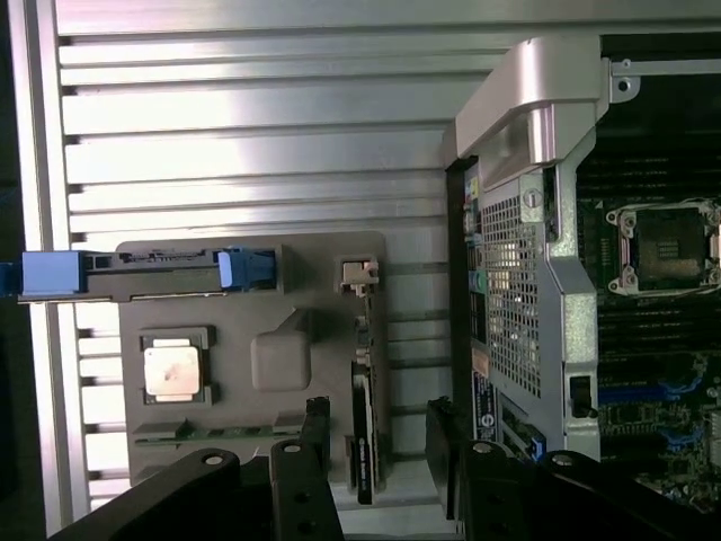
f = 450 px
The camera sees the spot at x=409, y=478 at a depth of 37.6 cm.
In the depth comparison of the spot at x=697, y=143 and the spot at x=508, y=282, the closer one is the spot at x=508, y=282.
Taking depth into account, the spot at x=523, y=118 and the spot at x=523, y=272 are 8.2 cm apart.
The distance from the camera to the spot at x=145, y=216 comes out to 36.5 cm.
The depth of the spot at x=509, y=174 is 25.8 cm.
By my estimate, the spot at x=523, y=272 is 24.8 cm from the camera.
